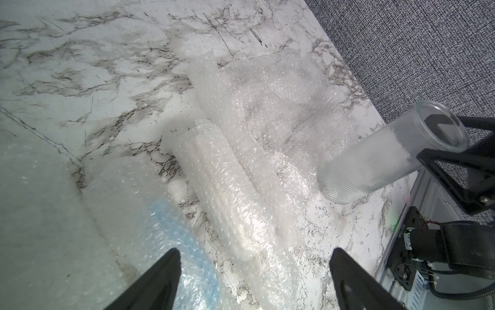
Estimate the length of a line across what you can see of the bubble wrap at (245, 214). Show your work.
Real size ~ 7.0 cm
Opposite edges: (216, 231), (265, 204)
Size in pixels = sqrt((265 - 216)**2 + (231 - 204)**2) = 56 px
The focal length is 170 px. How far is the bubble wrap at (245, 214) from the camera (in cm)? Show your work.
Depth = focal length * real size / size in pixels = 170 * 7.0 / 56 = 21.2 cm
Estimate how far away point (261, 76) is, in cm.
38.0
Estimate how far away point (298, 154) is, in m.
0.36
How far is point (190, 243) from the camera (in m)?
0.19
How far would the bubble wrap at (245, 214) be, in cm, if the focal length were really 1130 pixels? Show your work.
Depth = focal length * real size / size in pixels = 1130 * 7.0 / 56 = 141.2 cm
